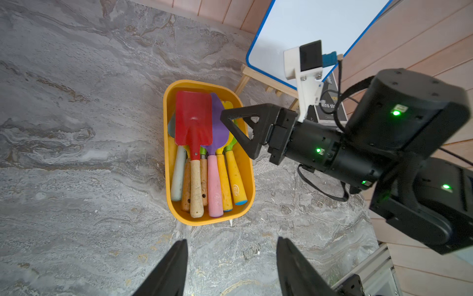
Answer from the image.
[request] How far off is the yellow handle at (x=240, y=199) from whoever took this picture? Report lengths in cm. Answer in a sentence.
[reply] By my estimate, the yellow handle at (x=240, y=199) is 30.5 centimetres from the camera.
[request] whats the distance to the wooden handle at (x=196, y=190) from the gripper fingers
Report lengths in cm. Answer in a sentence.
[reply] Measured from the fingertips, the wooden handle at (x=196, y=190) is 19.6 centimetres away.
[request] The yellow handle at (x=240, y=199), left or right of the fingertips, and how much? Report lengths in cm. Answer in a sentence.
[reply] The lateral move that lines the hand up with the yellow handle at (x=240, y=199) is 1.6 centimetres to the right.
[request] Is the gap between the fingertips and the purple shovel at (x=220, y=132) smaller than 11 centimetres? Yes or no?
[reply] no
